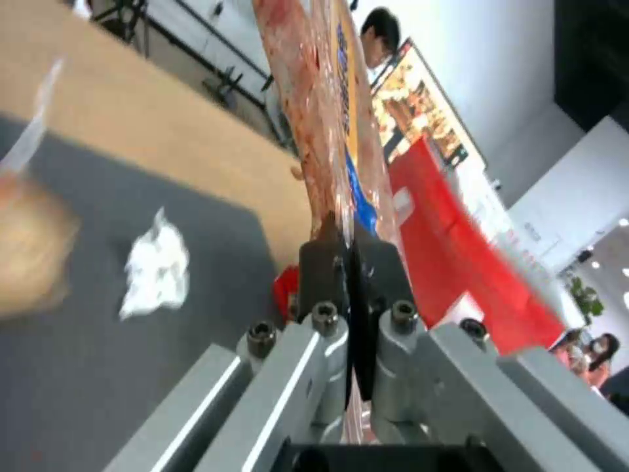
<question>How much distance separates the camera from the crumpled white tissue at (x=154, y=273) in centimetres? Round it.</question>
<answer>34</answer>
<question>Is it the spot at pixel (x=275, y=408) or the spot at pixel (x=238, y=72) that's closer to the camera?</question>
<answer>spot at pixel (x=275, y=408)</answer>
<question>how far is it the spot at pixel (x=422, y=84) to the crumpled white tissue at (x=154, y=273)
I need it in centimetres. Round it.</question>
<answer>150</answer>
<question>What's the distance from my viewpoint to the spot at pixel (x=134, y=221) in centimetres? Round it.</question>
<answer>39</answer>
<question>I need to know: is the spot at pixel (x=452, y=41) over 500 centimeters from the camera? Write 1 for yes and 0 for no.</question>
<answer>0</answer>
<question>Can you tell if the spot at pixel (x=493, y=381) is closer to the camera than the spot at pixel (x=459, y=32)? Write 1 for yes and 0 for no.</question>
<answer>1</answer>
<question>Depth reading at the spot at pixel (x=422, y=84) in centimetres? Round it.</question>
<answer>154</answer>
